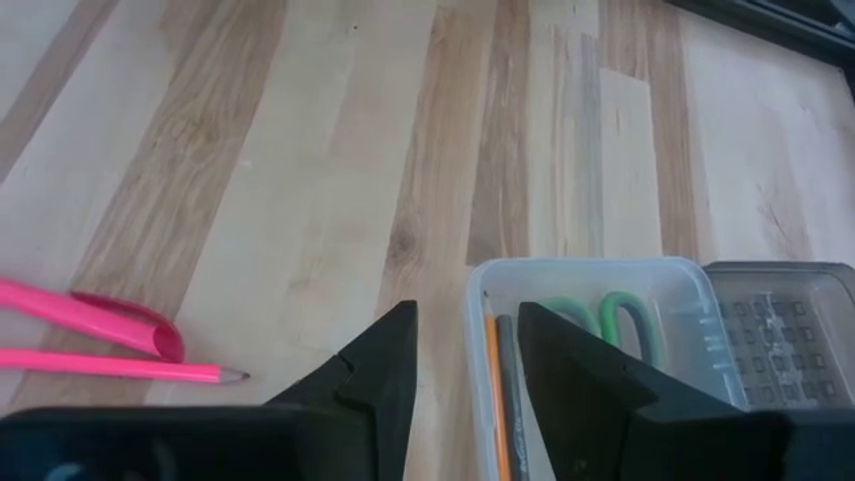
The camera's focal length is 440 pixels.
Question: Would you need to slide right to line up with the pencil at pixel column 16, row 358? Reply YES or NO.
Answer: NO

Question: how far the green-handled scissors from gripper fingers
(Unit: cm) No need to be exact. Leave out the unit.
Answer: 16

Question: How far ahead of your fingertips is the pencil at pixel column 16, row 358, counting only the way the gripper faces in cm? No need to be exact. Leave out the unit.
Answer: 5

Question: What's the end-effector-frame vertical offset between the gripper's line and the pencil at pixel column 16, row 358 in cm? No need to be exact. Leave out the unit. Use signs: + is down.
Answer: 5

